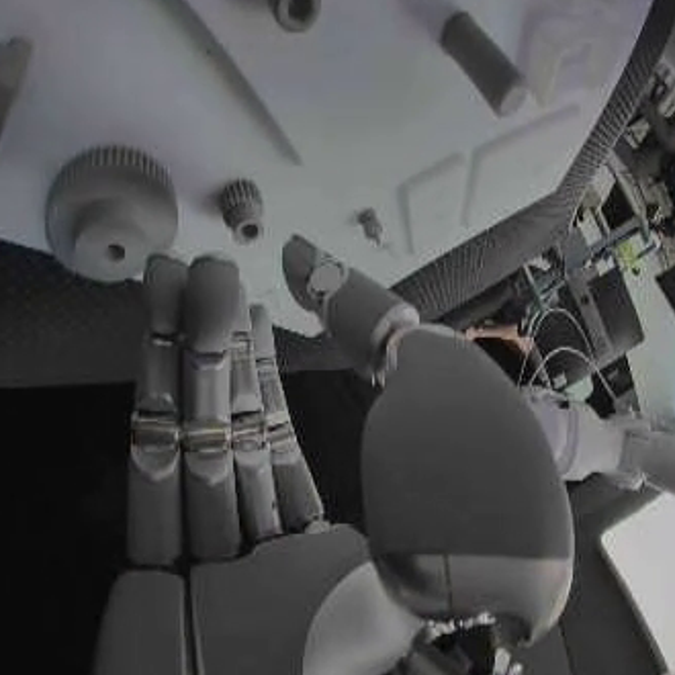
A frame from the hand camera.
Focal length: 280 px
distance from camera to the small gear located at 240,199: 12 cm.
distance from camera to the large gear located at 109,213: 8 cm.
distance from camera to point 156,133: 8 cm.
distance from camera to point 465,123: 15 cm.
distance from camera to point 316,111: 10 cm.
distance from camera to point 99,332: 15 cm.
